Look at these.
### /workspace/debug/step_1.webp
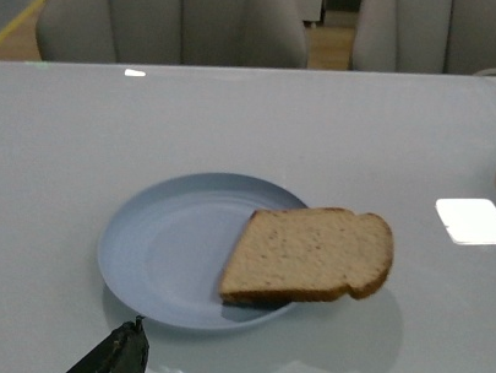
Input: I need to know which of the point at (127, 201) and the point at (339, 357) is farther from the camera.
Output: the point at (127, 201)
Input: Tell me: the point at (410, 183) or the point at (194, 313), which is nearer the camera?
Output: the point at (194, 313)
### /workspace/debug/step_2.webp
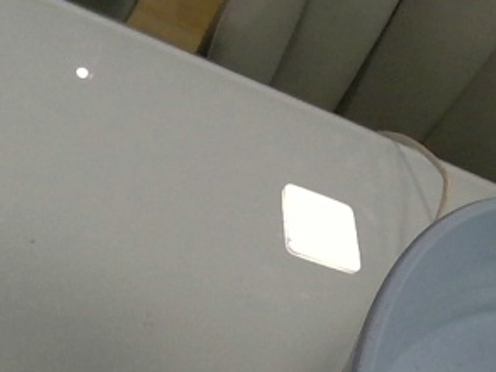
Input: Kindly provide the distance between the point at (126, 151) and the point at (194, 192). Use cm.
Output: 6.1 cm
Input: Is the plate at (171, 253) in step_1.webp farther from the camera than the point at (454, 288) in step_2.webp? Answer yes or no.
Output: yes
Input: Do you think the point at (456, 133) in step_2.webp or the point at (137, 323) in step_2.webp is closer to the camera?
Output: the point at (137, 323) in step_2.webp
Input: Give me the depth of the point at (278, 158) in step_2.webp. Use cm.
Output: 62.3 cm
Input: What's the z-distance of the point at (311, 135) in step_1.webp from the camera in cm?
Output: 64.2 cm
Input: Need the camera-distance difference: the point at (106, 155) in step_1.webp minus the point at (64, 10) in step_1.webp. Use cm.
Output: -29.2 cm
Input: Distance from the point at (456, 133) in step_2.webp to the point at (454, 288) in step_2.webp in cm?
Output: 79.9 cm
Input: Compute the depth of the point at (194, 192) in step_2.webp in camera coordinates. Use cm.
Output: 53.9 cm
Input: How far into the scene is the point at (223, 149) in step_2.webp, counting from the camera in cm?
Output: 59.4 cm
